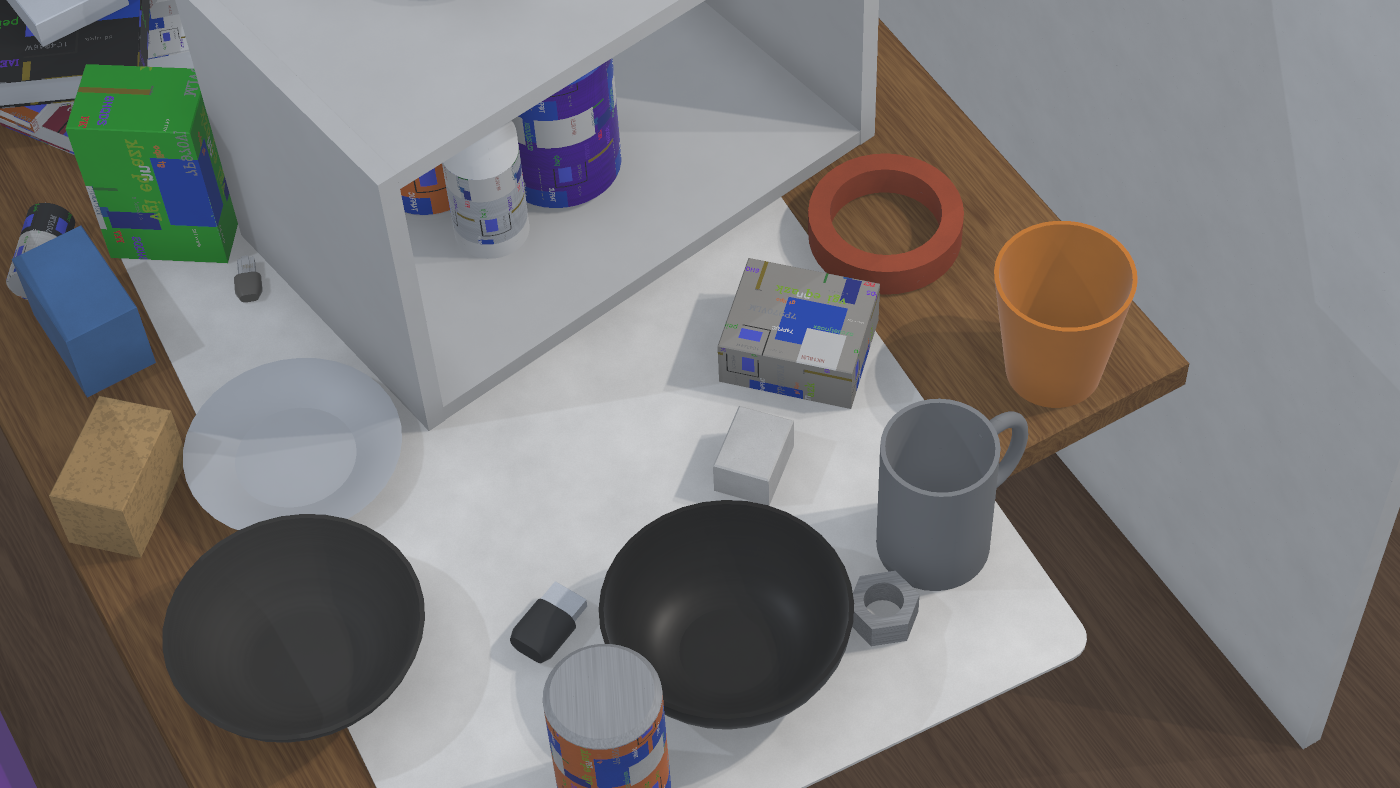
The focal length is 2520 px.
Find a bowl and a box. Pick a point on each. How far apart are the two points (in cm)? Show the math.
Bowl: at (293, 627), depth ≈ 155.0 cm
Box: at (118, 476), depth ≈ 156.4 cm
Difference across the image ≈ 14.5 cm
Depth difference = 156.4 − 155.0 = 1.4 cm
Total distance = √(difference across the image² + depth difference²) = √(14.5² + 1.4²) = 14.6 cm
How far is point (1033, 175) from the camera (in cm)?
229.1
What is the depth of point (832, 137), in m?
1.76
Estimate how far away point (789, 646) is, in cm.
152.9
